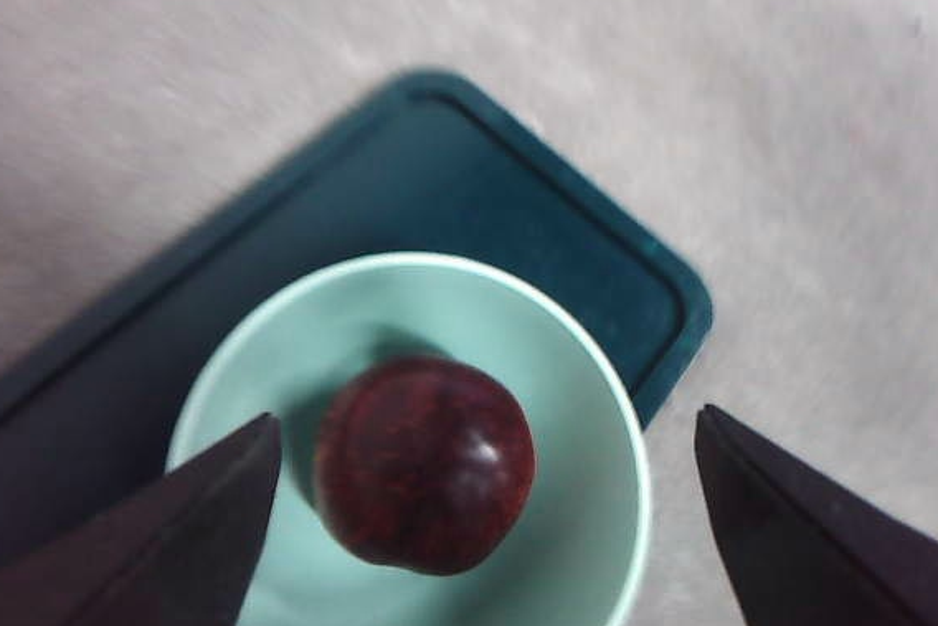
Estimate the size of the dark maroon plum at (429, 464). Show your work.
Real size ≈ 6.0 cm
Edge pixels: (318, 444), (531, 484)
Size in pixels = √((531 − 318)² + (484 − 444)²) = 217 px
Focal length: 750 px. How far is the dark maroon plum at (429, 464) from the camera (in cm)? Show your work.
Depth = focal length × real size / size in pixels = 750 × 6.0 / 217 = 20.7 cm
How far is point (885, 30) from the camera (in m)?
0.407
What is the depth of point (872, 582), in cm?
7.4
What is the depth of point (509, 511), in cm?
20.1
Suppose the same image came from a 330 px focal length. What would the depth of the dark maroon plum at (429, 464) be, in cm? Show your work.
Depth = focal length × real size / size in pixels = 330 × 6.0 / 217 = 9.1 cm
